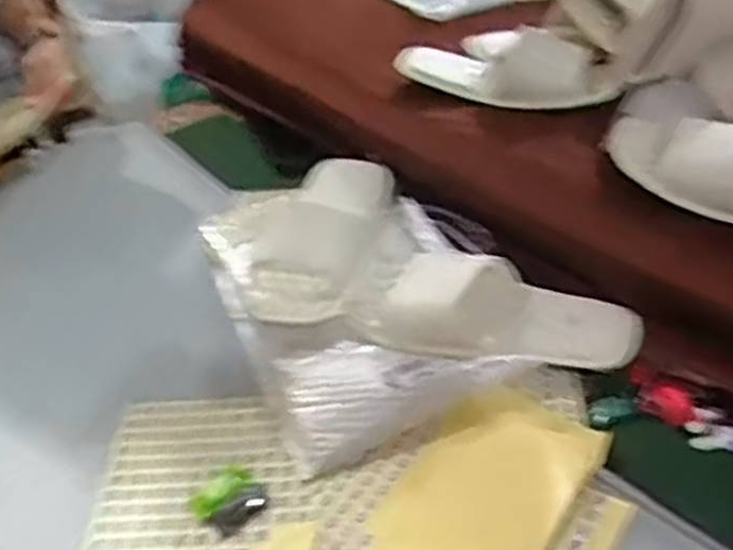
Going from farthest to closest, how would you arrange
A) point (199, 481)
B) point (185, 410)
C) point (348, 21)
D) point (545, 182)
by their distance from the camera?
1. point (348, 21)
2. point (545, 182)
3. point (185, 410)
4. point (199, 481)

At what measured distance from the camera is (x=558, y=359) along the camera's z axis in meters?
0.66

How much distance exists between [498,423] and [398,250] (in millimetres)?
188

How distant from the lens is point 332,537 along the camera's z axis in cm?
57.1

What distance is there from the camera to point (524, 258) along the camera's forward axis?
71.4cm

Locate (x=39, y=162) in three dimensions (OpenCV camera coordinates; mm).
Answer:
(-398, -137, 1035)

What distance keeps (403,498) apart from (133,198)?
20.97 inches

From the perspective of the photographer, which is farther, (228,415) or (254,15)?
(254,15)

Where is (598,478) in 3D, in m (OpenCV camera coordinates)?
(0.165, 0.144, 0.593)

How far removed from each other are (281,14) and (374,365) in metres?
0.61

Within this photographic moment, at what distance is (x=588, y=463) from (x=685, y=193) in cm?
22.9

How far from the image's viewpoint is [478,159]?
805 mm

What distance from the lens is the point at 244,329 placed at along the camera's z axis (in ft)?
2.39

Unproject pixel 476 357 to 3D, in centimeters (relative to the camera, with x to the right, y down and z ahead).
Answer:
(8.8, 6.5, 66.3)

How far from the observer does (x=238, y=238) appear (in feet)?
2.64

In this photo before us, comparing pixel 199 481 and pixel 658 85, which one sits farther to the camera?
pixel 658 85

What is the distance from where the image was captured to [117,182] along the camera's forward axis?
3.237 ft

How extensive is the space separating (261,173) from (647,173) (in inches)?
19.30

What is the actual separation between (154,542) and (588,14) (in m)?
0.65

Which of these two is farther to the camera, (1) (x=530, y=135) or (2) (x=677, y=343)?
(1) (x=530, y=135)

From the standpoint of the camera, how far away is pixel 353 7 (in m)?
1.09

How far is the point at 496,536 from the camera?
56.8 cm

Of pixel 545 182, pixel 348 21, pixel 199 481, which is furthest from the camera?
pixel 348 21
